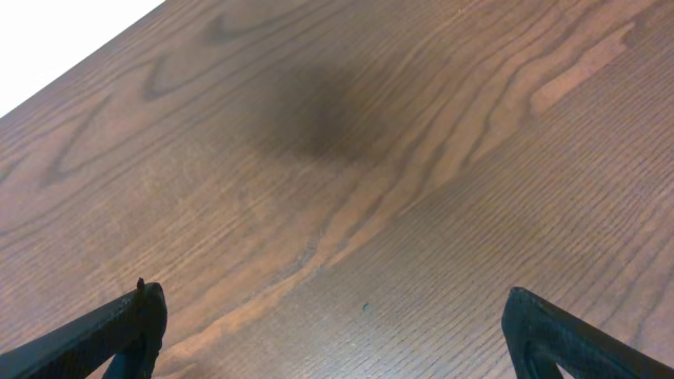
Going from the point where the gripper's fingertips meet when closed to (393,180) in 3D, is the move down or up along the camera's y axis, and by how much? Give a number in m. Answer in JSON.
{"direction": "up", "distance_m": 0.041}

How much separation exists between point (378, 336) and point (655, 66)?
12.82 inches

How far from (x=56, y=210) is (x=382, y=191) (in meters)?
0.329

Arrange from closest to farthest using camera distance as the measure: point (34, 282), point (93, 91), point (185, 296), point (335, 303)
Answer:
point (335, 303), point (185, 296), point (34, 282), point (93, 91)

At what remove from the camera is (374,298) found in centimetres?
28.0

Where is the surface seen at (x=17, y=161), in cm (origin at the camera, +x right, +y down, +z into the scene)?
(-34.2, -2.8, 36.6)

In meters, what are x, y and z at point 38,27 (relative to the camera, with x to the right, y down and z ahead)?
(-0.289, -0.157, 0.332)

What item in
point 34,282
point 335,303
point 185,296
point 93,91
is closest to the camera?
point 335,303

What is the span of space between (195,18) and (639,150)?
0.443m

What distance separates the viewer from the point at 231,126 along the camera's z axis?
1.105 feet

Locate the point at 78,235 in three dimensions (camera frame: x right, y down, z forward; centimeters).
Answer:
(-25.2, 4.7, 33.4)

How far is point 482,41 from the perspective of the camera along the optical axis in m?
0.318

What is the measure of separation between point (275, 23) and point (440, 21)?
0.551ft

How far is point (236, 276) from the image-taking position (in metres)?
0.301

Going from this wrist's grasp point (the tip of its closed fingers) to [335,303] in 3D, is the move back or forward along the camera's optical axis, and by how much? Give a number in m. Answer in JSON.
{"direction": "forward", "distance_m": 0.189}

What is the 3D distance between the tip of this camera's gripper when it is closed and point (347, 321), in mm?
199

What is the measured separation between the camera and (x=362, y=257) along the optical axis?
289mm

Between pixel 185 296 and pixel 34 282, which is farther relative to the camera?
pixel 34 282

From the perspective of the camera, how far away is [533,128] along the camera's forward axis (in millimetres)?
292

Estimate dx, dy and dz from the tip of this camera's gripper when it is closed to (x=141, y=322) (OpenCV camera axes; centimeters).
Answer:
(-4.9, -0.1, -0.9)

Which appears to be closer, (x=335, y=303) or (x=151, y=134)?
(x=335, y=303)

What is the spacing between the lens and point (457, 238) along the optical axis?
0.281 meters

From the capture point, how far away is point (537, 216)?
276 millimetres

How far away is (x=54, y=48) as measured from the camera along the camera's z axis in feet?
1.165

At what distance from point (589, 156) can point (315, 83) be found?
0.248 meters

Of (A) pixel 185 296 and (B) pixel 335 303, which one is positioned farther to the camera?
(A) pixel 185 296

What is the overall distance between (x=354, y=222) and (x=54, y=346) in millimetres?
241
